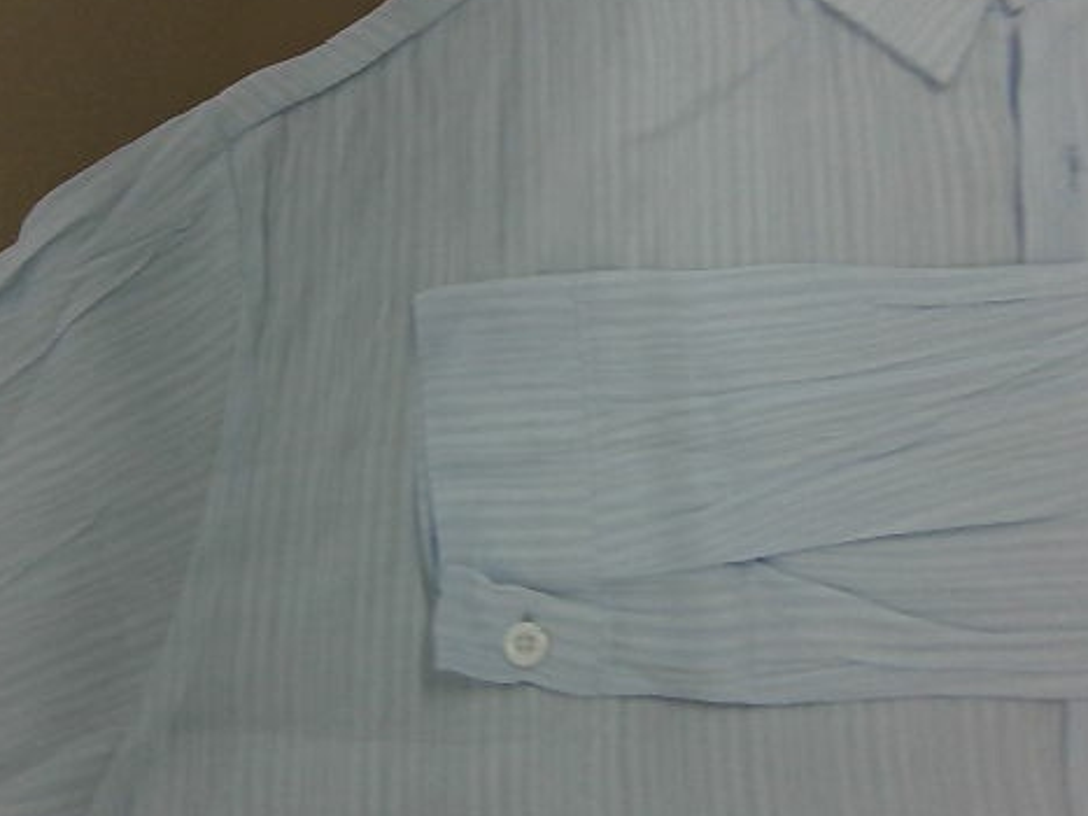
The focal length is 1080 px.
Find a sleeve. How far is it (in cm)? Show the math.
Pixel: (753, 486)
Opposite edges: (812, 266), (817, 700)
Apparent span = sqrt((817 - 812)^2 + (700 - 266)^2) = 434 px
Actual span: about 12.1 cm
Depth = focal length * actual span / apparent span = 1080 * 12.1 / 434 = 30.1 cm
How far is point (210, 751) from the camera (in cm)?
31.5
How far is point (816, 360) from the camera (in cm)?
31.1
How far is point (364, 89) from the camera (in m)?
0.35
